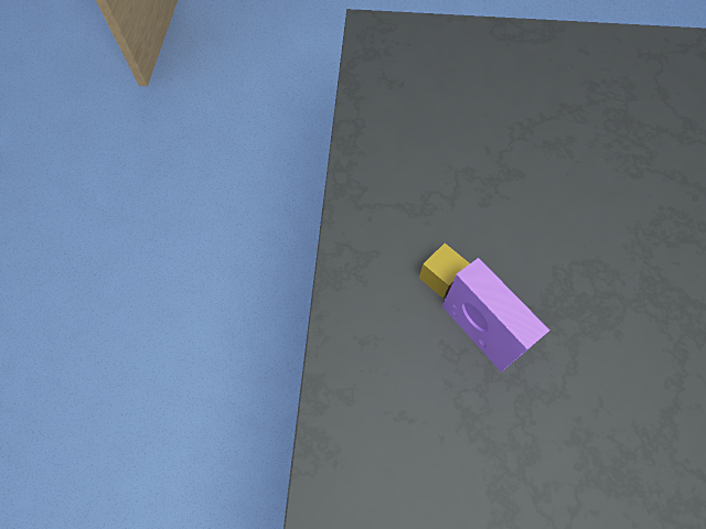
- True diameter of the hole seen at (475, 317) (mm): 36
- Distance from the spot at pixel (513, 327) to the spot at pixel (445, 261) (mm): 113
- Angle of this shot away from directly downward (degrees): 26
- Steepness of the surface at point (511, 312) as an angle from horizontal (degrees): 0
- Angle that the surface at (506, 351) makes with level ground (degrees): 90
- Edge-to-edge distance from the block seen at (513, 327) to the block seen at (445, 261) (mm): 6
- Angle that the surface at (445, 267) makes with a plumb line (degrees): 90
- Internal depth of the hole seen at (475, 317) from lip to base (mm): 3
